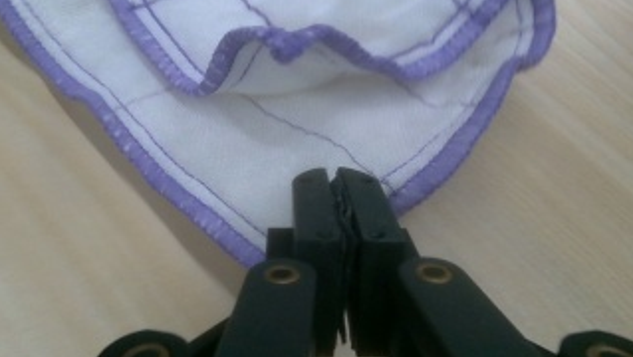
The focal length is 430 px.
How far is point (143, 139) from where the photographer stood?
12.2 centimetres

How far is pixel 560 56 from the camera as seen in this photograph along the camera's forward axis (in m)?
0.172

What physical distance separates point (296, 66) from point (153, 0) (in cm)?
6.6

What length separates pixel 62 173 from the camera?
0.133 metres

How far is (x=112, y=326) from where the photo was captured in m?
0.118

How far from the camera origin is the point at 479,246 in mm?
139

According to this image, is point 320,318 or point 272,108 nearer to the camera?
point 320,318

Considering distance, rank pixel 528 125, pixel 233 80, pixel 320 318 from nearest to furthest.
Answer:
pixel 320 318, pixel 233 80, pixel 528 125

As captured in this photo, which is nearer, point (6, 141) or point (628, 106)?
point (6, 141)

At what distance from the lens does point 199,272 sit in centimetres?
12.6

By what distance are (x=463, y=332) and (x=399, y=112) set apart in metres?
0.090

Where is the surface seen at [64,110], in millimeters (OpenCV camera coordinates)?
(-85, -23, 140)

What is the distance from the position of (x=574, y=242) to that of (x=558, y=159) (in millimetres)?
29

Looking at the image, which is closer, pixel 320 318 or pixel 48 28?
pixel 320 318

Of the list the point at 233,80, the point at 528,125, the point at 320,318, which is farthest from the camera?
the point at 528,125

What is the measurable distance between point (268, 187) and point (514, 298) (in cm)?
8.2

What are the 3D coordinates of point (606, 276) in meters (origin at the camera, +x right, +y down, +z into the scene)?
(0.090, 0.031, 0.140)

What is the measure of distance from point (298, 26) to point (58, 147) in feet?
0.306

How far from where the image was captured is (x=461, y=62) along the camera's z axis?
0.143 meters

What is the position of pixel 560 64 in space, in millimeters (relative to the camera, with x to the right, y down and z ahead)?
(94, -44, 170)

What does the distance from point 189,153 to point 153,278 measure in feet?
0.126

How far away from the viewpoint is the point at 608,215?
0.148m

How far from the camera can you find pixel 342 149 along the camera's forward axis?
0.433 feet
